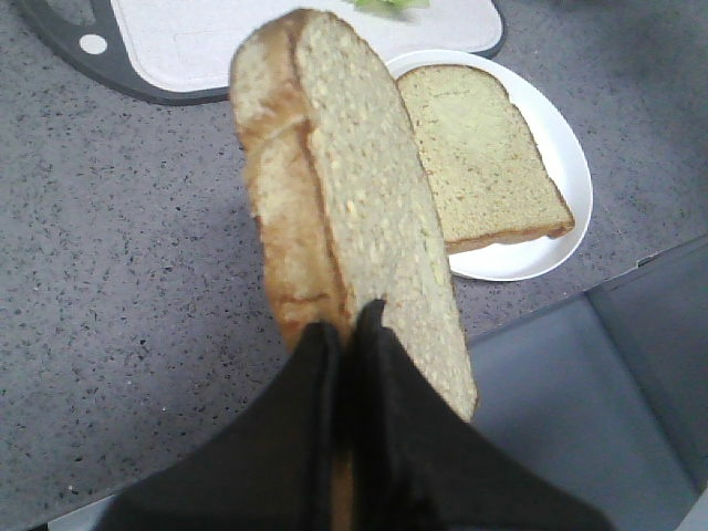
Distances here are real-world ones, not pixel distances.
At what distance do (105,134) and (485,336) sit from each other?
0.263m

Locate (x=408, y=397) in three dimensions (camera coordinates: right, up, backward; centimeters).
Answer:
(0.8, -2.5, -8.5)

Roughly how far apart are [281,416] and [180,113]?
303 millimetres

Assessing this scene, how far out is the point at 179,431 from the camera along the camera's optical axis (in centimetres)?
27.0

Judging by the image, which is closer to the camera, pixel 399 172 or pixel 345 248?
pixel 345 248

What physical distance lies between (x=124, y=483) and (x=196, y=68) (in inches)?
9.68

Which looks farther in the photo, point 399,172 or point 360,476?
point 399,172

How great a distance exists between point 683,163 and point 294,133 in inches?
18.27

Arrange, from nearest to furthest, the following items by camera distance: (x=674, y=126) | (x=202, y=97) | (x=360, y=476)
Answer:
(x=360, y=476), (x=202, y=97), (x=674, y=126)

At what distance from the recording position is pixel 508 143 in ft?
1.261

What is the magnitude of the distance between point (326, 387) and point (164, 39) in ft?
1.083

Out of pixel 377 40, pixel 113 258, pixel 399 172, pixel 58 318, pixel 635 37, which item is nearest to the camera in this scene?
pixel 399 172

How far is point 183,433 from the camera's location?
0.888 ft

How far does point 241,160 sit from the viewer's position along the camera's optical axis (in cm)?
34.3

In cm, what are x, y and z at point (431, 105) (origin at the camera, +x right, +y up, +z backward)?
(5.3, 9.3, -37.4)

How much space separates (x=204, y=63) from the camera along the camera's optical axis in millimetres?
357

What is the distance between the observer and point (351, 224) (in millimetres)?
121

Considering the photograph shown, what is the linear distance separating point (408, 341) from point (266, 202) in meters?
0.054

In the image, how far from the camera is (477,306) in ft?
1.145

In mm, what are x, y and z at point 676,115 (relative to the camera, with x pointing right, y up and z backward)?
(290, 113, -494)

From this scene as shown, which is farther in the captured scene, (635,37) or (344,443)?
(635,37)

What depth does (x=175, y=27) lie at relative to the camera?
14.23 inches

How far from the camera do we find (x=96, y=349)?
0.274m
